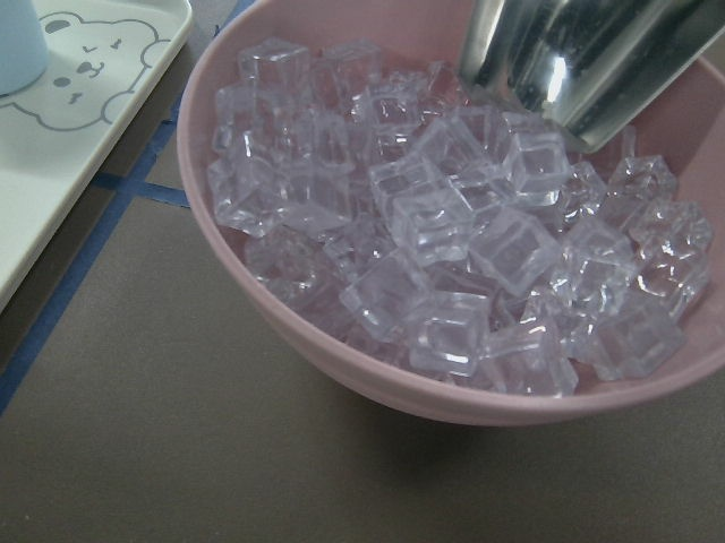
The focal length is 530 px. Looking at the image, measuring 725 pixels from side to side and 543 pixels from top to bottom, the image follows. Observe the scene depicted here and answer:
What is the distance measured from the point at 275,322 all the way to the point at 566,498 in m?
0.140

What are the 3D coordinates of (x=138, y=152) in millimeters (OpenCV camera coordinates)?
(-121, -66, 285)

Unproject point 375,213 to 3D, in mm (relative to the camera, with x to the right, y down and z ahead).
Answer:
(5, -24, 202)

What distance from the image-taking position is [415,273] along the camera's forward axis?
184 mm

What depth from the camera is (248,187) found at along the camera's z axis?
0.587 ft

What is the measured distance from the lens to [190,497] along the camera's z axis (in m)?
0.198

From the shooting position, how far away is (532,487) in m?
0.207

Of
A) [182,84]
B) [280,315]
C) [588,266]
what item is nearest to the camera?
[280,315]

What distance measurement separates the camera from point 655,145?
22.2 cm

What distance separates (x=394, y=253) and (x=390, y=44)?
0.375 feet

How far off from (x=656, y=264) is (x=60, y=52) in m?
0.346

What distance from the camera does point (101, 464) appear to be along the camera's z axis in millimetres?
202

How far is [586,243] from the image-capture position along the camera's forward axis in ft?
0.629

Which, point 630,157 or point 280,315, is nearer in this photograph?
point 280,315

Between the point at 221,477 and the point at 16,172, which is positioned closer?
the point at 221,477

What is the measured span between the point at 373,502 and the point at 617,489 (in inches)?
3.83

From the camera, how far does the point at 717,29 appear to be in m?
0.188

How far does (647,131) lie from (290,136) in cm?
15.1

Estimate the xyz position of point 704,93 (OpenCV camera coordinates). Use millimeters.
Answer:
(131, -70, 202)

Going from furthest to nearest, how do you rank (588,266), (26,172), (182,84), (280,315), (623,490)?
(182,84) → (26,172) → (623,490) → (588,266) → (280,315)

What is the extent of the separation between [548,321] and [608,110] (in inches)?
4.05

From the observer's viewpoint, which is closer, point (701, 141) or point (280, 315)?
point (280, 315)

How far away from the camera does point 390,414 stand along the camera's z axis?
218 millimetres
